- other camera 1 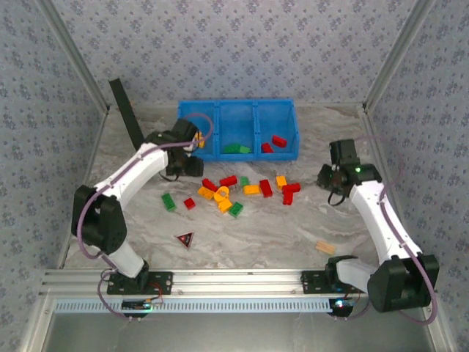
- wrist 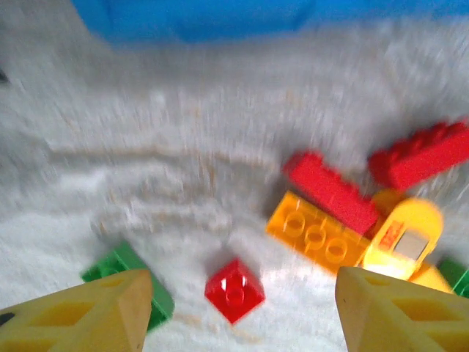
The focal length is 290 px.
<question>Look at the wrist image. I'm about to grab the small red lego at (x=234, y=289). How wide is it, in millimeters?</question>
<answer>35 mm</answer>
